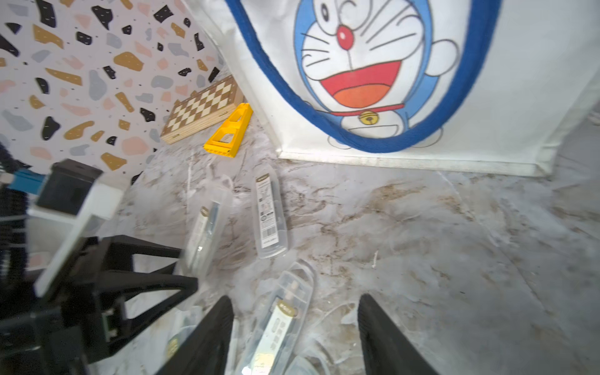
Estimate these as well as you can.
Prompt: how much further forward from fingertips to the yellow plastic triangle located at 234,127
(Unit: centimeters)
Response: 39.6 cm

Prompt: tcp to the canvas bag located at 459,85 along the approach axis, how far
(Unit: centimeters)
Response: 7.8 cm

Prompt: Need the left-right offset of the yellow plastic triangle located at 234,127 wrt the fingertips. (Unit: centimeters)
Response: 13.5 cm to the left

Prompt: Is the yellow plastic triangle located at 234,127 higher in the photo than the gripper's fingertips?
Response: yes

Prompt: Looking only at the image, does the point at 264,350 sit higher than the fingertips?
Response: no

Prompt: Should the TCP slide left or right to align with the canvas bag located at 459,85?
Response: right

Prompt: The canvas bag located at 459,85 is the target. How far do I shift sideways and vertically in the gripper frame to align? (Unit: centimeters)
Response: 9.9 cm to the right / 8.2 cm up

